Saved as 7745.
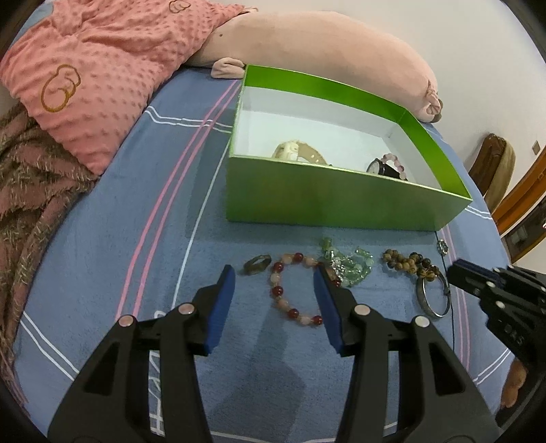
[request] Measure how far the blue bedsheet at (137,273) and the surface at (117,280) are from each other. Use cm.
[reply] 2 cm.
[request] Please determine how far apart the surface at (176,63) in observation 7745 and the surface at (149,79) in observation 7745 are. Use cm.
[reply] 10 cm.
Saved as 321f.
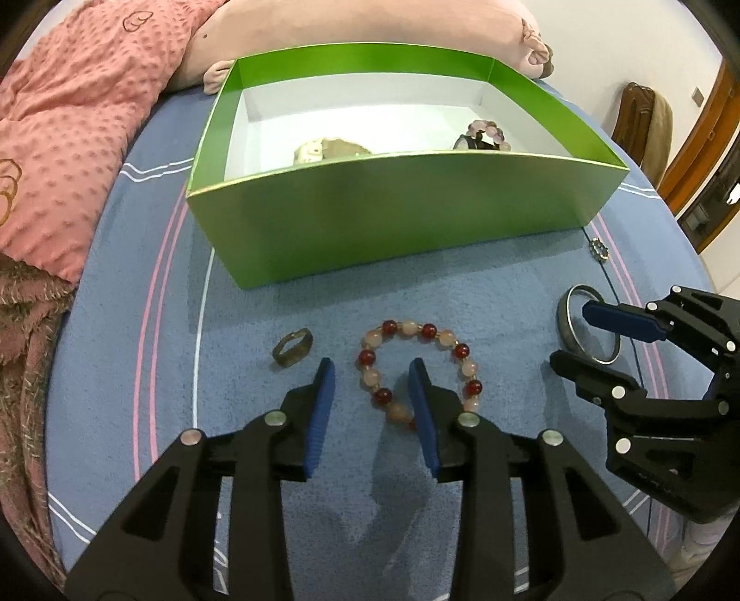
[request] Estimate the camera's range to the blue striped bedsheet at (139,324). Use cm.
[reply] 13 cm.
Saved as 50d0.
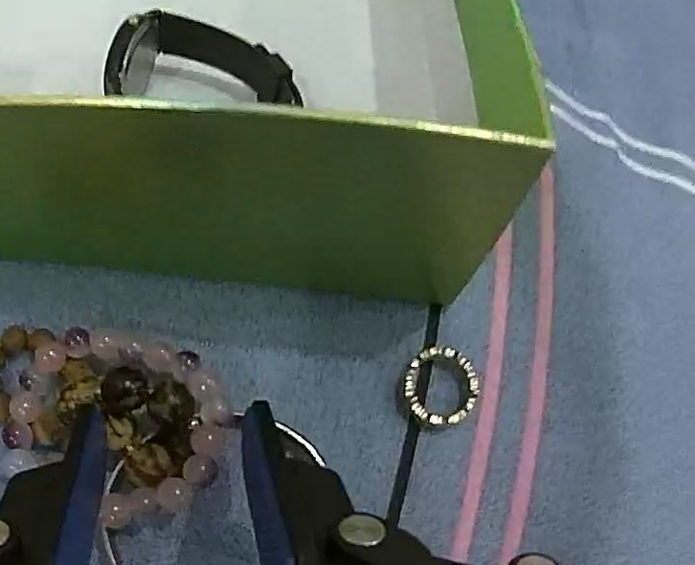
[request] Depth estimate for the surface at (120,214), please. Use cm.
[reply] 13 cm.
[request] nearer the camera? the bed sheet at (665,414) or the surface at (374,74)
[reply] The bed sheet at (665,414).
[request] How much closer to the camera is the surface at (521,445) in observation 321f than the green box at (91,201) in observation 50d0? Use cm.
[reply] 6 cm.
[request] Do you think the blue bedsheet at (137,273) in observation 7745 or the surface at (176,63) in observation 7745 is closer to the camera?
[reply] The blue bedsheet at (137,273) in observation 7745.
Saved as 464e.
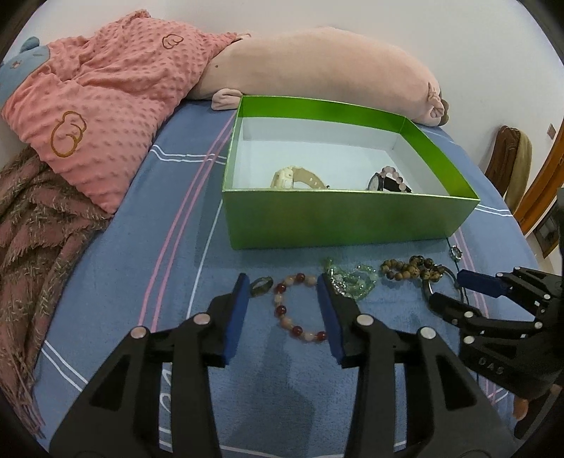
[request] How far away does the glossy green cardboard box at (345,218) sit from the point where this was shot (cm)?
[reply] 17 cm.
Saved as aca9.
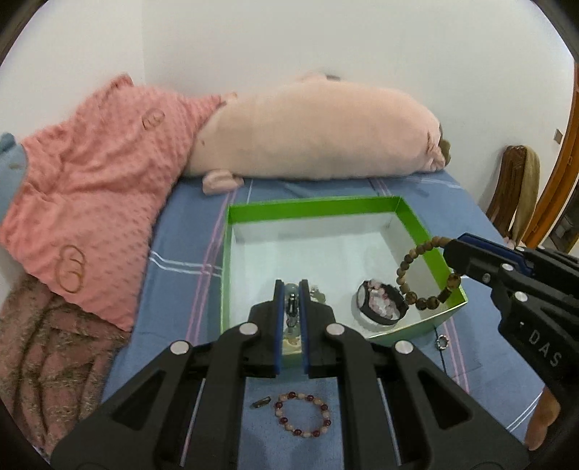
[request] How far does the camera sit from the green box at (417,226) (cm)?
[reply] 29 cm.
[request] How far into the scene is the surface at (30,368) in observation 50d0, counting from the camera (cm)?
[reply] 13 cm.
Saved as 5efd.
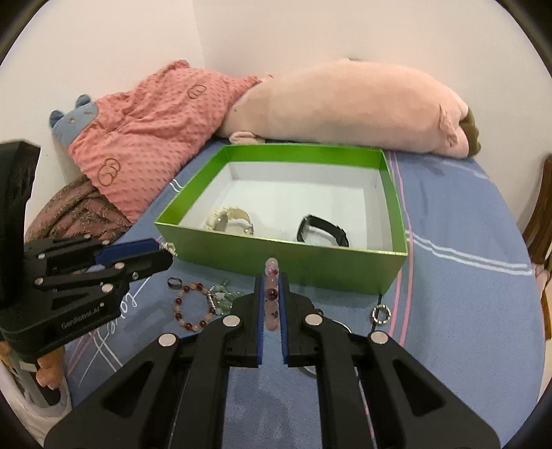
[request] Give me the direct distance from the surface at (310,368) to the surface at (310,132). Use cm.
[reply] 44 cm.
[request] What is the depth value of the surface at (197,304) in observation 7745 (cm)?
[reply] 8 cm.
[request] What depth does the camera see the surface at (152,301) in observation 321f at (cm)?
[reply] 14 cm.
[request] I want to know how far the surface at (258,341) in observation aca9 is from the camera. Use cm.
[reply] 8 cm.
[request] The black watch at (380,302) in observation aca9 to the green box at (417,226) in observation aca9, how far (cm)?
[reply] 13 cm.
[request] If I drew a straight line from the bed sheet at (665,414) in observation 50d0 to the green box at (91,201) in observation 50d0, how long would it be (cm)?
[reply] 18 cm.
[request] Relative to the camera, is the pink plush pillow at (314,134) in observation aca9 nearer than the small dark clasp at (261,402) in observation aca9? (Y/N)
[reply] N.
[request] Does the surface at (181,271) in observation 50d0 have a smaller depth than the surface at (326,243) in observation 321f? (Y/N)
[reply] N.
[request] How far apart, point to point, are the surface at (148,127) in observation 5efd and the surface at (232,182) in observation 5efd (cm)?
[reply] 26 cm.
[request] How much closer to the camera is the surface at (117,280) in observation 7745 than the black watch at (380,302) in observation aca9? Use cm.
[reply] 12 cm.
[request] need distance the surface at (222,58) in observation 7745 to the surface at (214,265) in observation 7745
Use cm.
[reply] 39 cm.
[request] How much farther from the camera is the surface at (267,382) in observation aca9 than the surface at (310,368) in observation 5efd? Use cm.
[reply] 4 cm.
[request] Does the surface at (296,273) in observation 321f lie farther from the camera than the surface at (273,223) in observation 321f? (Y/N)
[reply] Y.
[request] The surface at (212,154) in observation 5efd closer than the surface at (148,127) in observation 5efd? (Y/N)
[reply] N.
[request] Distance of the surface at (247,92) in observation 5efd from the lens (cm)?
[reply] 51 cm.
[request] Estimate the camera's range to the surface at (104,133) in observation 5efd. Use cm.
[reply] 31 cm.
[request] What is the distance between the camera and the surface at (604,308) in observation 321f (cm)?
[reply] 13 cm.
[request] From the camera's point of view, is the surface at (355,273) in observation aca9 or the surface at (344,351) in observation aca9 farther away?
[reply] The surface at (355,273) in observation aca9.
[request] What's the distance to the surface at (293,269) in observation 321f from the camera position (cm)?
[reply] 14 cm.
